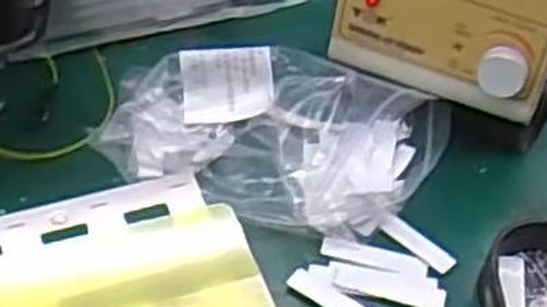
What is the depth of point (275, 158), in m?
0.576
